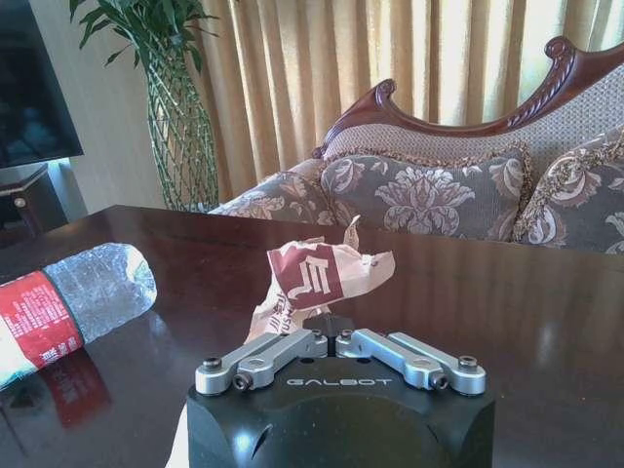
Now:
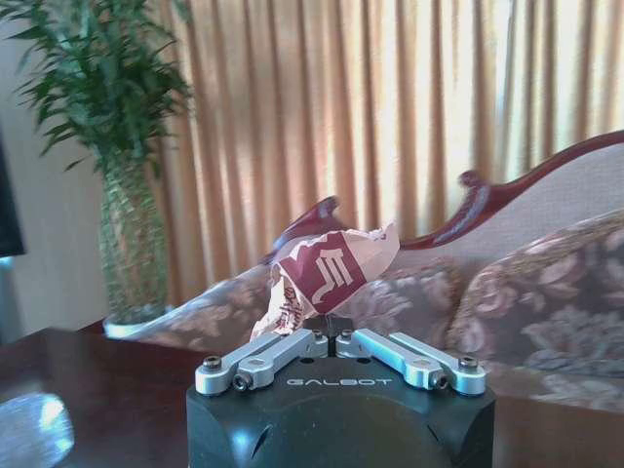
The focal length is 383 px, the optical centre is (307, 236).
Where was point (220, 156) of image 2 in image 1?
[263, 42]
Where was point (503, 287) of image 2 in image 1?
[586, 173]
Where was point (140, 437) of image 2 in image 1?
[222, 293]
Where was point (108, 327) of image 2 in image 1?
hidden
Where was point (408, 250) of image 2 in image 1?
[474, 137]
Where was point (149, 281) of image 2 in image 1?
[200, 178]
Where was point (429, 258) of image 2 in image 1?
[500, 144]
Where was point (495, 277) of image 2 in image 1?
[578, 162]
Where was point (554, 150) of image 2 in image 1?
out of view
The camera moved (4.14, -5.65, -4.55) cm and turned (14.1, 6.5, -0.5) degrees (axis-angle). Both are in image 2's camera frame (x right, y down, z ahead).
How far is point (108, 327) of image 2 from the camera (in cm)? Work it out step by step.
In image 1: hidden, so can't triangulate
Depth by eye: about 191.0 cm
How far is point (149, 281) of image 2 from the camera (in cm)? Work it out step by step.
In image 1: (200, 178)
Lens distortion: small
Corrected for the turn = (200, 178) rotated by (-14.1, -6.5, 0.5) degrees = (152, 271)
Disparity in y = 271 - 281 = -10 px
Pixels from centre = 271 - 236 = 35 px
Depth = (focal length * move down - pixels from centre * move ahead) / disparity = (383 * (-5.65) - 35 * (-4.55)) / (-10) = (-2163.95 - (-159.25)) / (-10) = -2004.7 / (-10) = 200.5 cm
